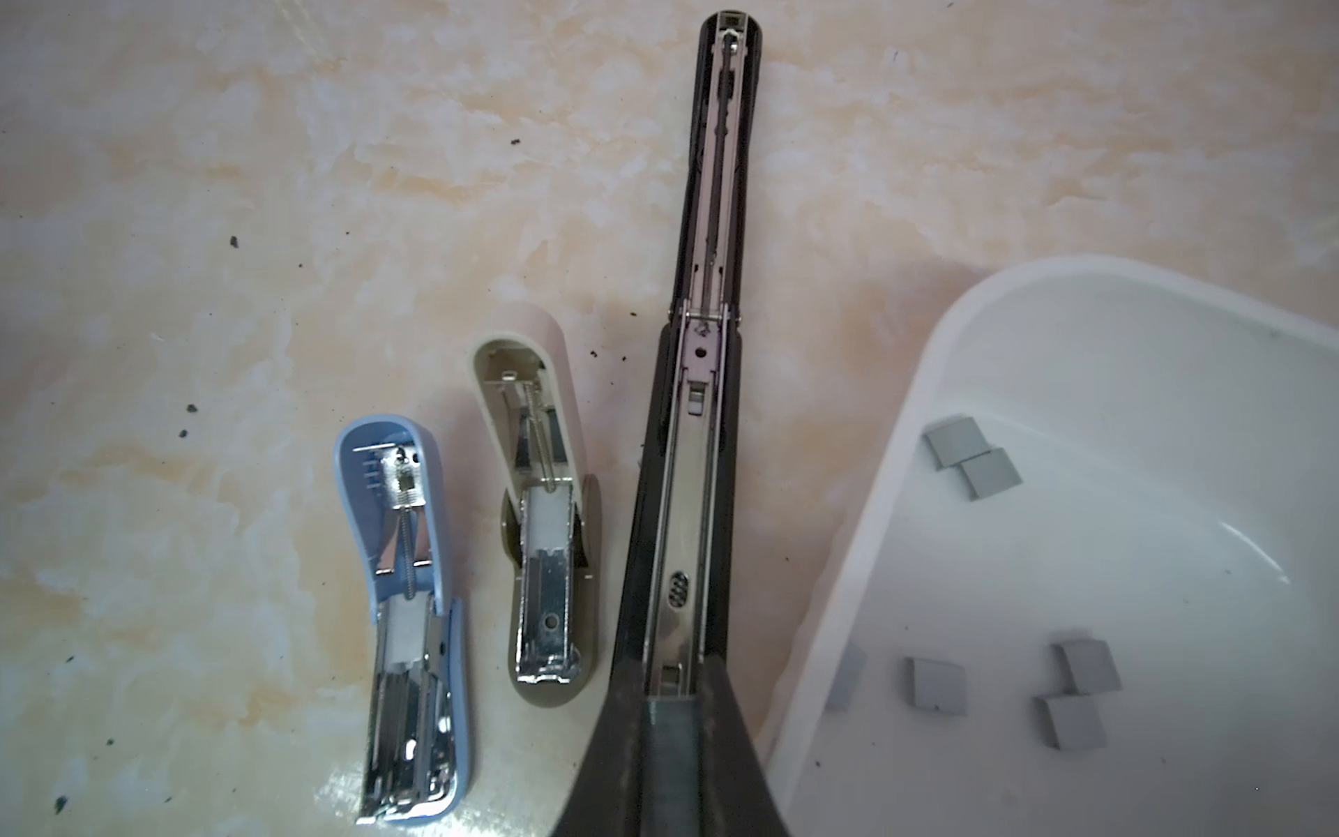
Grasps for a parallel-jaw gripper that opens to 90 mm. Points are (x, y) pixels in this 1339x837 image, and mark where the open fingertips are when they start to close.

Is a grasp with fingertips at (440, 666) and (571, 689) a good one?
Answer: No

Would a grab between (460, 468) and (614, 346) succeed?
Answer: Yes

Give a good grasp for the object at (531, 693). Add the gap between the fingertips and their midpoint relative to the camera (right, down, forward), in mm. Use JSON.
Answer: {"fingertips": [[461, 426], [603, 456]], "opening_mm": 43, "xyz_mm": [-38, 6, 134]}

